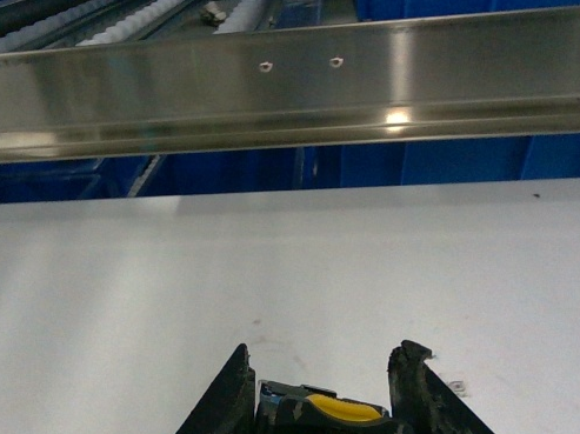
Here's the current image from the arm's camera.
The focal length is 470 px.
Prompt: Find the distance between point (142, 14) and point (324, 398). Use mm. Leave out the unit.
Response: 718

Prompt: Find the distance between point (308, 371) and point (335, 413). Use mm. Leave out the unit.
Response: 278

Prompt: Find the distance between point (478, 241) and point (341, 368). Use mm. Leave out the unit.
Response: 186

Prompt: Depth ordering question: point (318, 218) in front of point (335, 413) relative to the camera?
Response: No

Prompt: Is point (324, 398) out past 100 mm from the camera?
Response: No

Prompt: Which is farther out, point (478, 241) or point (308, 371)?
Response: point (478, 241)

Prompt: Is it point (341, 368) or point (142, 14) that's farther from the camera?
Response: point (142, 14)

